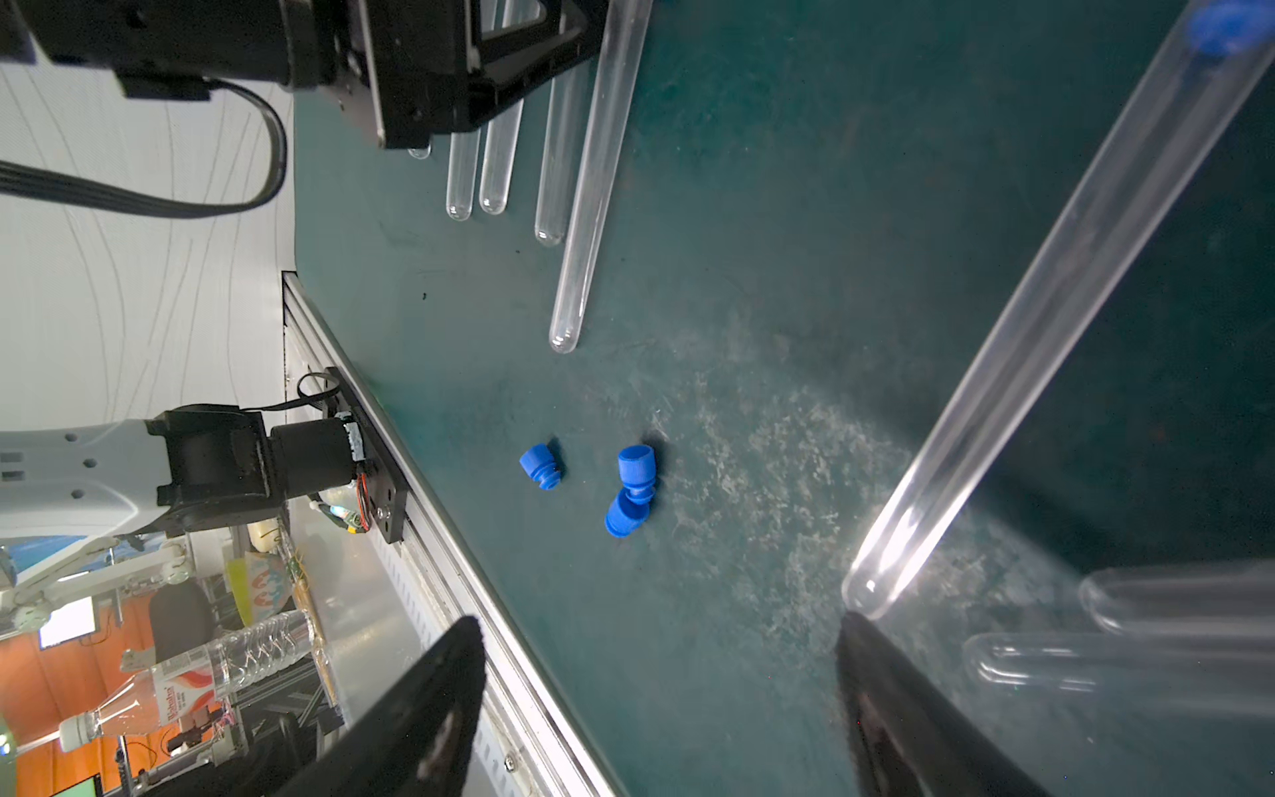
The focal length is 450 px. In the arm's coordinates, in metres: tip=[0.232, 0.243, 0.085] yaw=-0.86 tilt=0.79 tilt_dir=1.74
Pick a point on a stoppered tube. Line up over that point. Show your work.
Stoppered tube: pixel (1070, 291)
Spot straight below the gripper: (802, 531)
Error right in the picture ≈ 0.062 m
Error up in the picture ≈ 0.072 m
Picture right, in the arm's axes = (cos(yaw), sin(yaw)) = (cos(-0.86), sin(-0.86)) = (0.652, -0.758)
Picture up, in the arm's axes = (-sin(yaw), cos(yaw)) = (0.758, 0.652)
Move = error right · picture right + error up · picture up = 0.062 · (0.652, -0.758) + 0.072 · (0.758, 0.652) = (0.095, 0.000) m
Goal = tip + move = (0.232, 0.243) + (0.095, 0.000) = (0.327, 0.243) m
Length of the move = √(0.095² + 0.000²) = 0.095 m
Lined up to begin with (within 0.02 m)? 0.095 ≥ 0.02, so no
